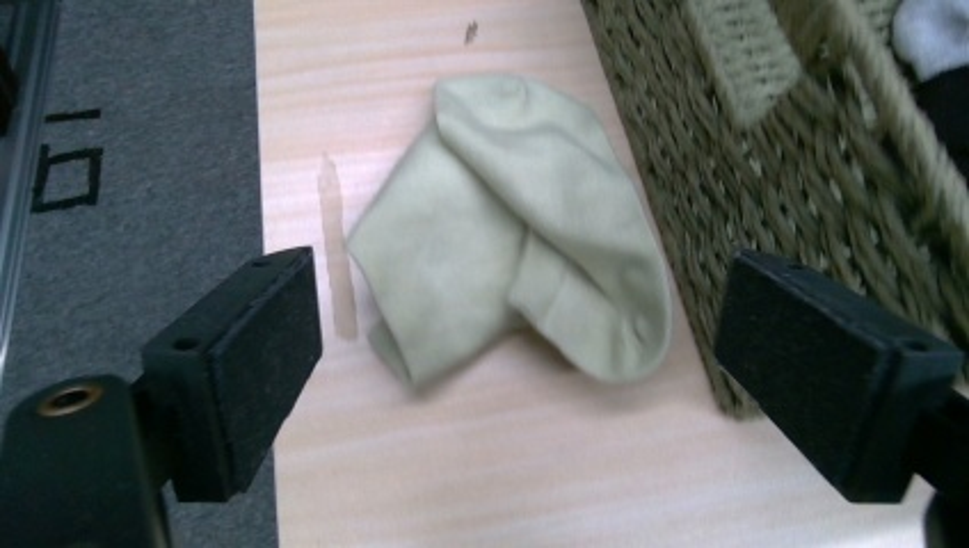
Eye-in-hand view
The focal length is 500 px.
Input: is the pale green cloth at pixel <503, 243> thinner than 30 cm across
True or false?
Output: true
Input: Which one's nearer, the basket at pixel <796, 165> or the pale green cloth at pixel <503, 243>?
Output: basket
